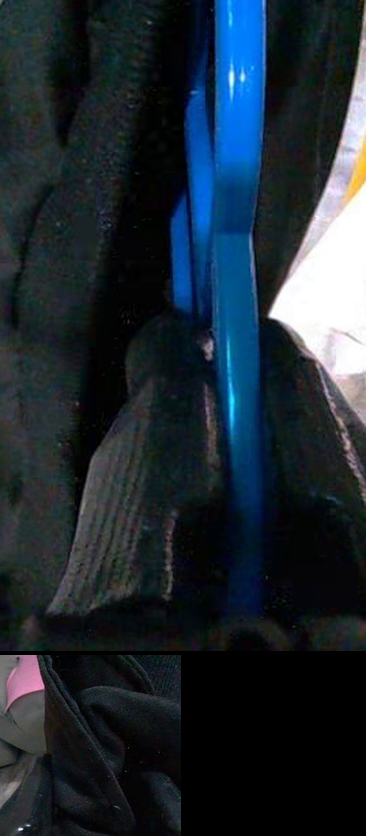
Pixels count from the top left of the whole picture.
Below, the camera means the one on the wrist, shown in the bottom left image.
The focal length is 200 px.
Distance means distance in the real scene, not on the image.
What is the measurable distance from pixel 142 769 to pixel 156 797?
0.060 ft

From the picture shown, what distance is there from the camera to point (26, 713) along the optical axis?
747mm

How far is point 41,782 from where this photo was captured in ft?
0.24

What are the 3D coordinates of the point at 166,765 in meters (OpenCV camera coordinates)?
(0.032, 0.008, 0.086)

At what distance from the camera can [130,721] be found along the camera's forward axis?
77mm

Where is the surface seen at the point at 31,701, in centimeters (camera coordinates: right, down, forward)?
(-20.9, -15.6, 70.9)

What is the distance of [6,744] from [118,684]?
1.03m

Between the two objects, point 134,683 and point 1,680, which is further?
point 1,680

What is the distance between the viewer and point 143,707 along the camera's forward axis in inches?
3.00

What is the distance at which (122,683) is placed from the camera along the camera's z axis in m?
0.09

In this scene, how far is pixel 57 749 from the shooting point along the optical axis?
84 mm

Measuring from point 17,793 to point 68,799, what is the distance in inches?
0.79

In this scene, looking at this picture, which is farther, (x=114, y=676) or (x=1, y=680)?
(x=1, y=680)

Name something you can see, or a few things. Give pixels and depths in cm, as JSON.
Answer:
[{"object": "black garment", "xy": [117, 760], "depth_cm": 8.0}]

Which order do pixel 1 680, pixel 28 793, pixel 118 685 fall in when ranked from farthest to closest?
pixel 1 680 > pixel 118 685 > pixel 28 793

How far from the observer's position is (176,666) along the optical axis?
9.2 cm

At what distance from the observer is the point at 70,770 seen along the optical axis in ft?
0.26

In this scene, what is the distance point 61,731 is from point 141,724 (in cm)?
3.1
